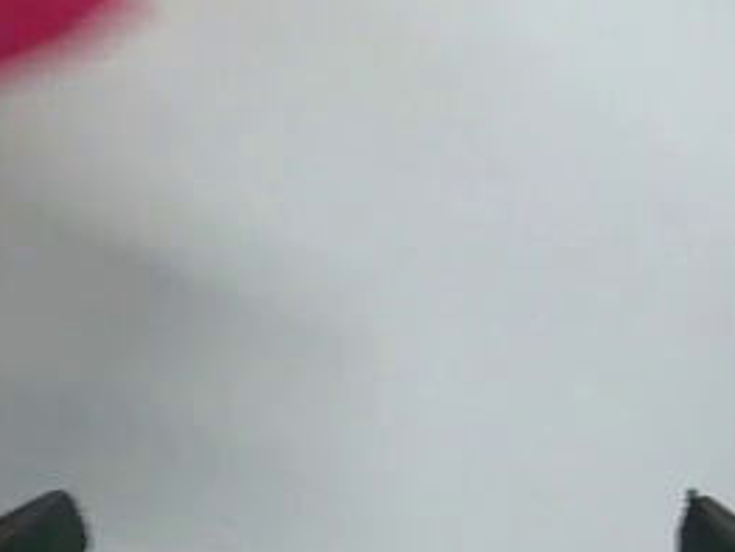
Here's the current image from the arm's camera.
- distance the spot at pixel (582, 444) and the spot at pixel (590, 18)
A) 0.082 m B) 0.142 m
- B) 0.142 m
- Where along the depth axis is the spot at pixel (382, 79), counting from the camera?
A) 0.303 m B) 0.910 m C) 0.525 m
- A) 0.303 m
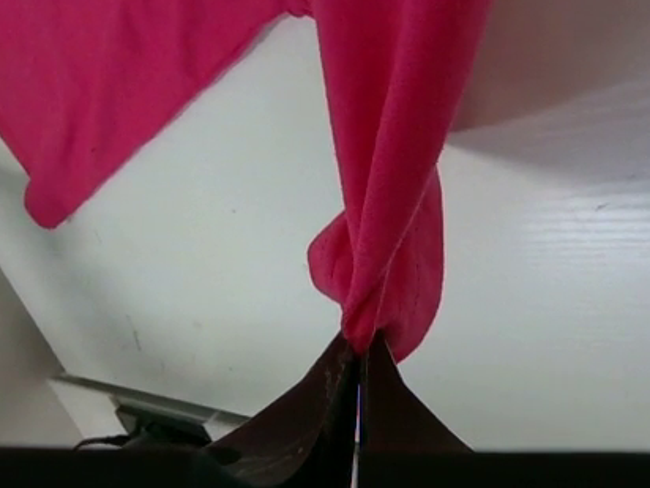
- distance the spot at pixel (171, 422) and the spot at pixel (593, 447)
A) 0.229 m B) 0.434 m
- B) 0.434 m
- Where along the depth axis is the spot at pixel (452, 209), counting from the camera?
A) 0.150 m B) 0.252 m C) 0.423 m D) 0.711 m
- B) 0.252 m
